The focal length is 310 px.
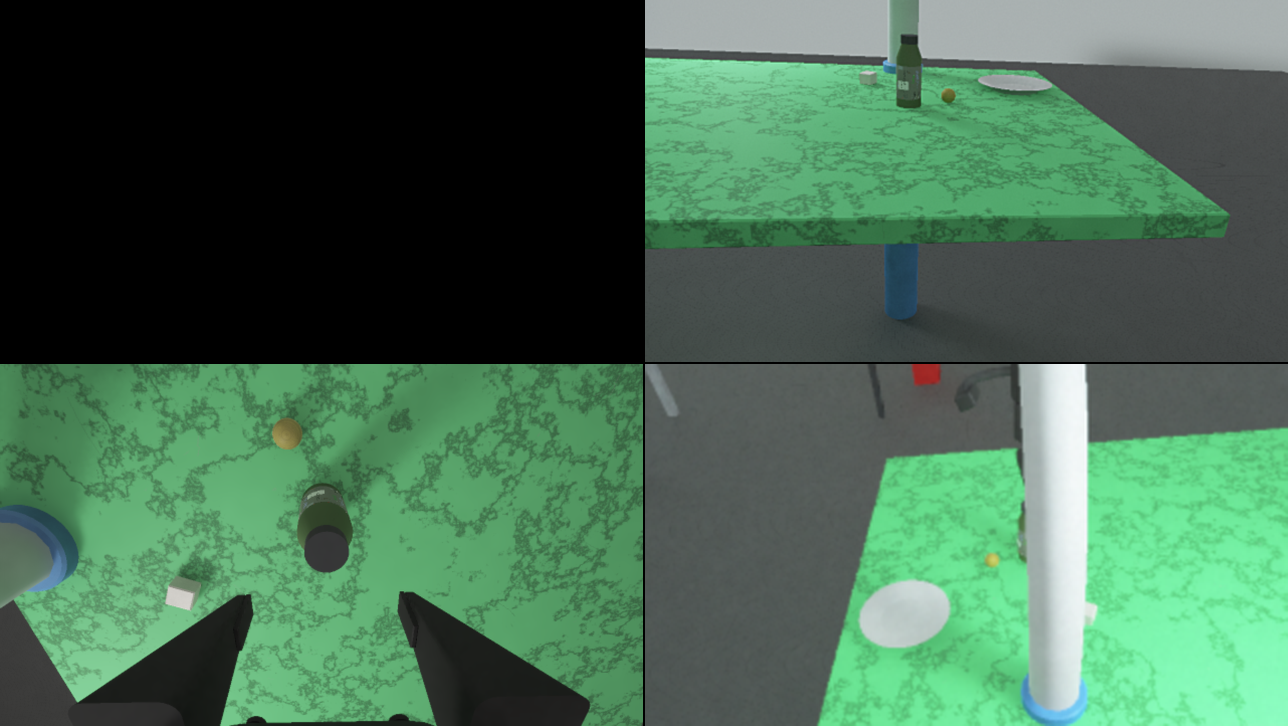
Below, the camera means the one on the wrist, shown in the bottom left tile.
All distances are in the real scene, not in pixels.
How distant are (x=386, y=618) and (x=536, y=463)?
0.224 metres

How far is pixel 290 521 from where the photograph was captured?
321 mm

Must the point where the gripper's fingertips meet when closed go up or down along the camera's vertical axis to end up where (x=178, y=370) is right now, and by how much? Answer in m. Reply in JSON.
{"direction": "up", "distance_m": 0.178}

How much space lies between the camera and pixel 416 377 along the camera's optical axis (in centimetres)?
27.1

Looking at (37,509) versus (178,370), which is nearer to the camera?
(178,370)

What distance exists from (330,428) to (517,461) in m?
0.186

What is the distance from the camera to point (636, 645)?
1.301ft

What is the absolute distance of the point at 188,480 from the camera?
30.2 centimetres

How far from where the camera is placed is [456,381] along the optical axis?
27.3 cm

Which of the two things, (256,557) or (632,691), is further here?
(632,691)

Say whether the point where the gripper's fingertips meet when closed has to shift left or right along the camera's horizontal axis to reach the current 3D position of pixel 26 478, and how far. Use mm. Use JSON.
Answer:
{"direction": "left", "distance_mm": 286}

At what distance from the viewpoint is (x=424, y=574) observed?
0.349 metres

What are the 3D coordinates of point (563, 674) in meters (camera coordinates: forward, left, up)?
(0.414, -0.323, -0.174)

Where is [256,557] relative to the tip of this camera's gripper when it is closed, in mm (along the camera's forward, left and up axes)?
(186, 73, 14)

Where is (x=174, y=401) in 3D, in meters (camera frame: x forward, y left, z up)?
(0.275, 0.130, 0.127)

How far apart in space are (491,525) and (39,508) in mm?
463

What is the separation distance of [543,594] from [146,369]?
1.543 feet

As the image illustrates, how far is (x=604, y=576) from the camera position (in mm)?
355

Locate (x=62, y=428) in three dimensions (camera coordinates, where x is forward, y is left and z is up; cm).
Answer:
(28.2, 23.5, 10.6)

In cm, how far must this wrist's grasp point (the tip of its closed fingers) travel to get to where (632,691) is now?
54.1

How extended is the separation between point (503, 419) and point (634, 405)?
0.119m

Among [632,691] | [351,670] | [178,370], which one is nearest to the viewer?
[178,370]

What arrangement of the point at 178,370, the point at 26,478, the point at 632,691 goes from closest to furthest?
the point at 178,370 < the point at 26,478 < the point at 632,691

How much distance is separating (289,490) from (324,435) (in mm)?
63

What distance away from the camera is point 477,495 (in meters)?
0.314

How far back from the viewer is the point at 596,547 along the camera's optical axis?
13.41 inches
